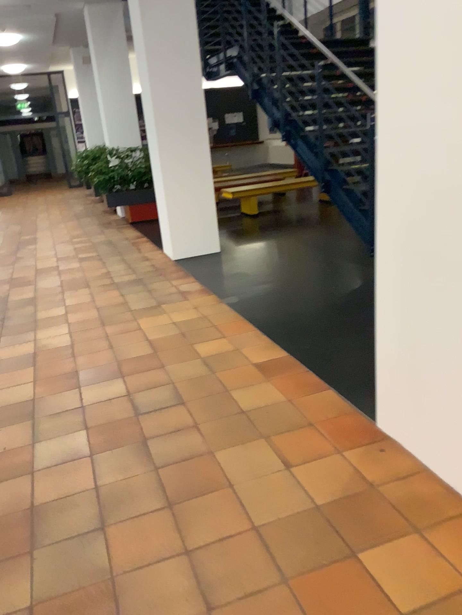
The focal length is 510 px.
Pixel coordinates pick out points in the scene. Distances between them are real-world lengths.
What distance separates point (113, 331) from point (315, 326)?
1503 mm

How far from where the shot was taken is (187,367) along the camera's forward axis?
10.3ft

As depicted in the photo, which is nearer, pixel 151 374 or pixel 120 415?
pixel 120 415

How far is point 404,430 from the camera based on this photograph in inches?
82.5

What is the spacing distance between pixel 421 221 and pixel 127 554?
5.05 ft

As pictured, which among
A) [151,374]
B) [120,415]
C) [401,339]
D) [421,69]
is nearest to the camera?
[421,69]

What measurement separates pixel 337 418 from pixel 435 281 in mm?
940

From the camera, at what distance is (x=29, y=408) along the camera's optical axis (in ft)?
9.26

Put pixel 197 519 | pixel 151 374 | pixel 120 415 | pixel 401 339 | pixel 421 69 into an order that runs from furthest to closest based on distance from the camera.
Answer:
pixel 151 374 > pixel 120 415 > pixel 401 339 > pixel 197 519 > pixel 421 69

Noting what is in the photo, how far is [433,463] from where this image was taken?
6.46 feet

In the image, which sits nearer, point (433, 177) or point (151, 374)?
point (433, 177)

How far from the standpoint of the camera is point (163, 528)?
6.06 feet

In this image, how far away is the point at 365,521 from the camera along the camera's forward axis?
1.79 meters

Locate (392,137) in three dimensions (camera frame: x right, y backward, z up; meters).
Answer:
(0.59, -1.84, 0.59)

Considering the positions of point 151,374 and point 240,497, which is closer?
point 240,497

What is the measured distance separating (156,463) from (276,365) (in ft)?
3.51

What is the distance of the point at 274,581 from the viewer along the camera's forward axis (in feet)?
5.20

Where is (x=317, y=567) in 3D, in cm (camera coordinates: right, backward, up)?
(28, -162, -85)

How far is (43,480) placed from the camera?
220 cm

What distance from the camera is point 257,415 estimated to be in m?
2.52

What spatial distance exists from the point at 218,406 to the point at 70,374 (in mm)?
1091

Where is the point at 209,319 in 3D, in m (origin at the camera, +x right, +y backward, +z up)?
(-0.16, -3.90, -0.14)

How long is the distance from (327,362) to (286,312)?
927mm
